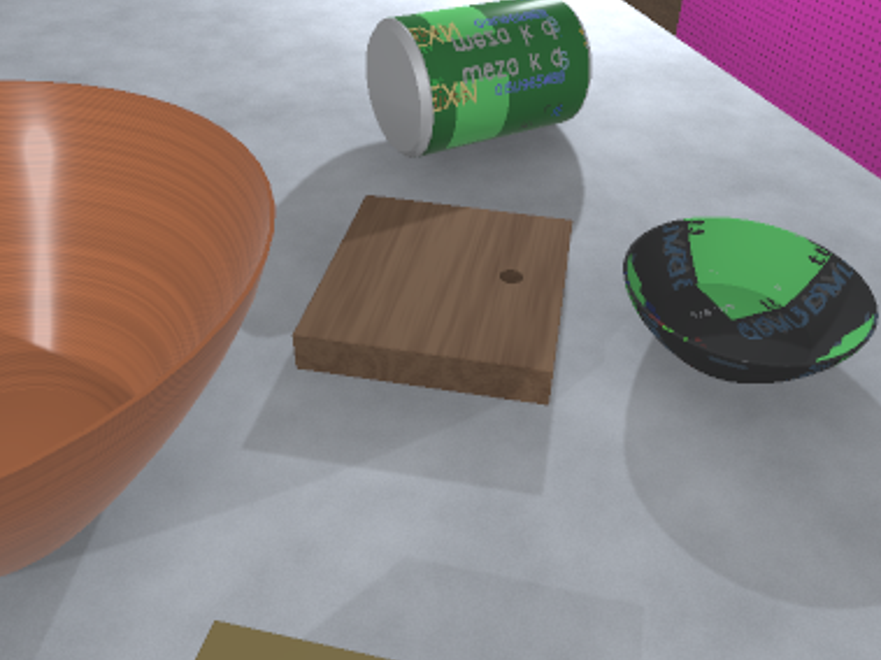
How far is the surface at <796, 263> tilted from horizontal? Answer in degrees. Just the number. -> 57
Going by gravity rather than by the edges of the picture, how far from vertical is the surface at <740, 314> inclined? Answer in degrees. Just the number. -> 90
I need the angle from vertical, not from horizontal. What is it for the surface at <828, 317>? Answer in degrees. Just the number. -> 40
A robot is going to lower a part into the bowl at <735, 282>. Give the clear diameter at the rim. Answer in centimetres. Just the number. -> 10
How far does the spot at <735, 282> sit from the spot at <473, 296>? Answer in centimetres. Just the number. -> 12
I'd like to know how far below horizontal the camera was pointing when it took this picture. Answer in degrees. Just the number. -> 40
